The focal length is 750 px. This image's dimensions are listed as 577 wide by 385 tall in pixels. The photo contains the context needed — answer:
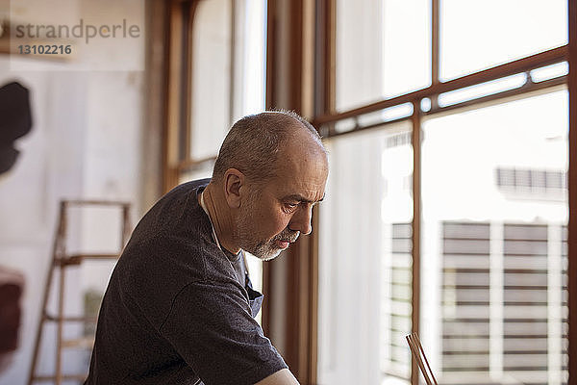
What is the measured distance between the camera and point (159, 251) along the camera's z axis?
5.33 ft

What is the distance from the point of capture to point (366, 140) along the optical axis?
11.0 feet

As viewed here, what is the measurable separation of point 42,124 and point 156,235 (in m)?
3.65

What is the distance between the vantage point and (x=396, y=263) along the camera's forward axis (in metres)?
14.9

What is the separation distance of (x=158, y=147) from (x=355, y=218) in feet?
7.83

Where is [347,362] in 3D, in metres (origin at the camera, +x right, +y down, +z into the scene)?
(0.27, 0.77, 3.39)

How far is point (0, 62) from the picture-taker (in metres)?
4.89

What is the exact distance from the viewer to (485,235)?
2222 cm

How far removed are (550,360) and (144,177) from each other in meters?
23.3

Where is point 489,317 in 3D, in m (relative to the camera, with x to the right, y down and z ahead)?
(6.44, 3.98, 23.86)

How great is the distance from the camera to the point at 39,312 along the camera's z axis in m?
4.93

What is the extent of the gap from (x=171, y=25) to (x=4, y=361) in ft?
8.39

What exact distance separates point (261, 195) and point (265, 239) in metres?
0.11

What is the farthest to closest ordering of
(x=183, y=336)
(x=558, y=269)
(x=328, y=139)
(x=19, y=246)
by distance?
(x=558, y=269)
(x=19, y=246)
(x=328, y=139)
(x=183, y=336)

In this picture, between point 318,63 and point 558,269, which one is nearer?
point 318,63

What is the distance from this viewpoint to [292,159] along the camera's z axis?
5.39 ft

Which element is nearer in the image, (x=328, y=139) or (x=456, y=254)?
(x=328, y=139)

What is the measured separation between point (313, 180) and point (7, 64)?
3860 millimetres

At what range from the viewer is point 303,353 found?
3.53 meters

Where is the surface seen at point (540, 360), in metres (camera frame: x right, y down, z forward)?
(8.94, 5.94, 26.44)

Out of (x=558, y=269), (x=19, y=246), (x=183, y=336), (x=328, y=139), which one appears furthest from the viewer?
(x=558, y=269)

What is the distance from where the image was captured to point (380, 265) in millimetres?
3342

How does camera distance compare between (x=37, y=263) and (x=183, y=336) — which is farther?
(x=37, y=263)
